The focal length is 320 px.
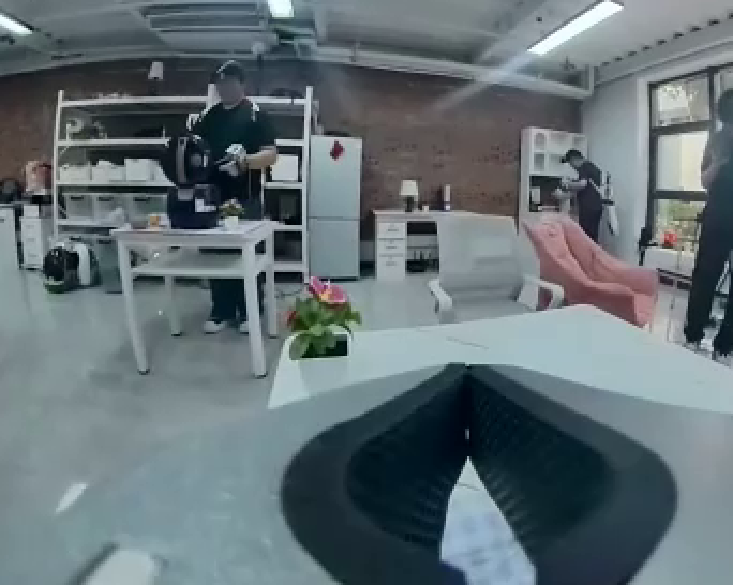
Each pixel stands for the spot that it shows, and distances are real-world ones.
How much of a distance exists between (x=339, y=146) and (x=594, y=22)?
2674mm

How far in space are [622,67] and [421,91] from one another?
273.0 centimetres

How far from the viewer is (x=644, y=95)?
2.510 meters

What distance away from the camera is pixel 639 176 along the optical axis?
2.850 metres

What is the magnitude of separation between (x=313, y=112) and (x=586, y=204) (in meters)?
3.206

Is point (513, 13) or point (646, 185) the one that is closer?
point (513, 13)

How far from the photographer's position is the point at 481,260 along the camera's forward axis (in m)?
1.574

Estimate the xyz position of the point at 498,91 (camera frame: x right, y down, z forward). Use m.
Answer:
(1.667, -2.659, 3.472)

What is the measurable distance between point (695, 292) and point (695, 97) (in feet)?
9.012

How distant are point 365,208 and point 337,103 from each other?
131.6 cm

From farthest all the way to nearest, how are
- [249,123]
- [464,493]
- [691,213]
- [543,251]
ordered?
[691,213] → [249,123] → [543,251] → [464,493]

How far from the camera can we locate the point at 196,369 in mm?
1943

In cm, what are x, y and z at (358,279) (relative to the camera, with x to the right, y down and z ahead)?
(-8.5, -13.9, 366.7)

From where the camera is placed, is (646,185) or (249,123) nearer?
(249,123)

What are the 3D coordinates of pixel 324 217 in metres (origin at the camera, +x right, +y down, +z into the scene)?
(-0.445, -0.753, 3.343)

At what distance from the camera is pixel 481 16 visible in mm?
2324

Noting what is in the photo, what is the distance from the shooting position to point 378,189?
3.824 metres

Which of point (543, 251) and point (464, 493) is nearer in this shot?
point (464, 493)

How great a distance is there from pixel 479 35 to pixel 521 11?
2.824ft

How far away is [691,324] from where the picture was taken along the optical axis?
1480mm

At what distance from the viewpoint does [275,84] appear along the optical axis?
3351 millimetres

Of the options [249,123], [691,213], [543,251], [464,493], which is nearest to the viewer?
[464,493]

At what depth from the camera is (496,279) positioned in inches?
62.26
